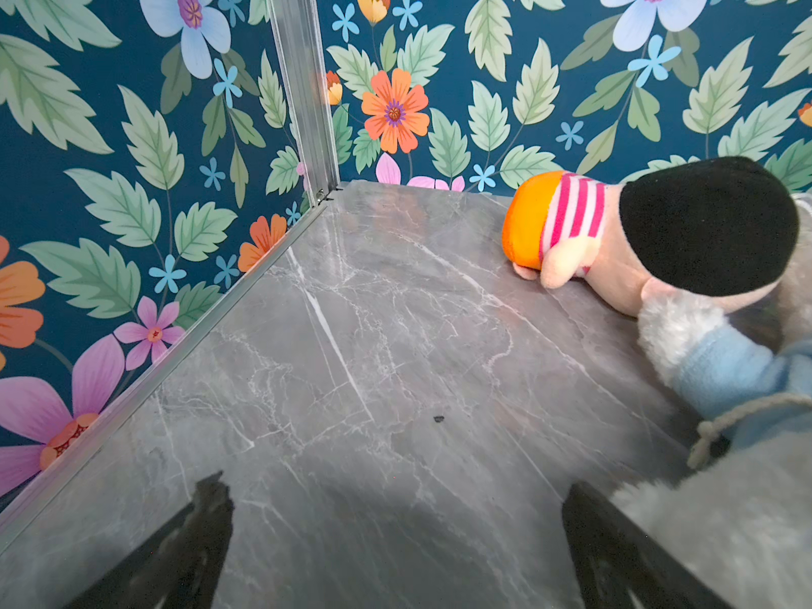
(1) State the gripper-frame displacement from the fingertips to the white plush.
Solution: Right 9.3 cm, down 0.3 cm, back 0.4 cm.
